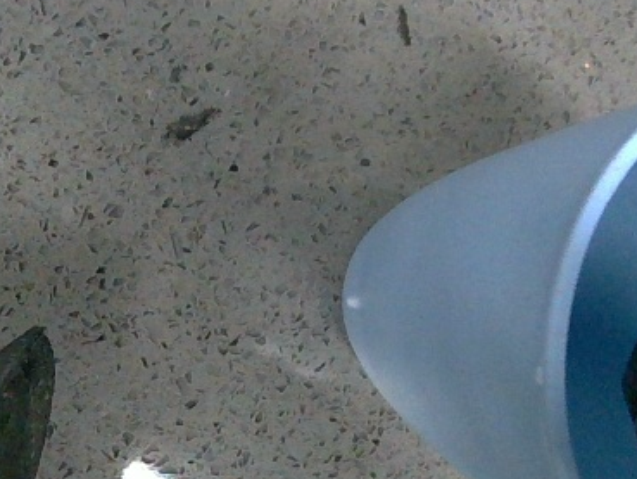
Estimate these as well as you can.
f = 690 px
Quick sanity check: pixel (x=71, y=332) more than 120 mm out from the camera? yes
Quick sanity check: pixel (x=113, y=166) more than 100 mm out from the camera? yes
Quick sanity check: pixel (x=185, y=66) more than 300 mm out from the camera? no
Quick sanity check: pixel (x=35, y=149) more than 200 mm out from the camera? no
